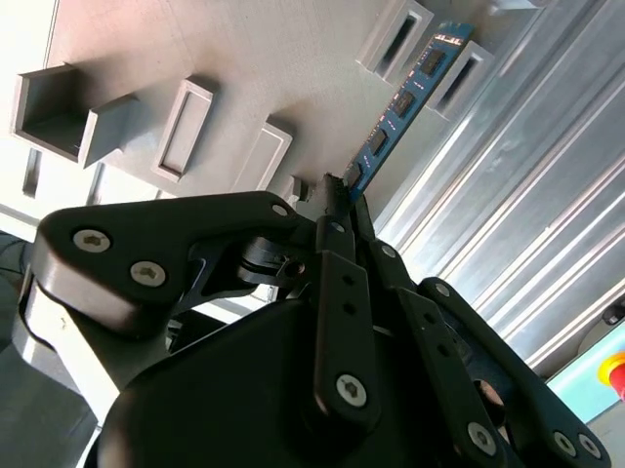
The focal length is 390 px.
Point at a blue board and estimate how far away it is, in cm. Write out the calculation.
Position in the image: (445, 44)
Edges: (350, 193), (459, 24)
Size in pixels = √((459 - 350)² + (193 - 24)²) = 201 px
True size ≈ 7.4 cm
Depth = focal length × true size / size in pixels = 390 × 7.4 / 201 = 14.4 cm
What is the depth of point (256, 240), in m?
0.109
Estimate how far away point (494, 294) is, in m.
0.286
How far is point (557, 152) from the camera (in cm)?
23.1
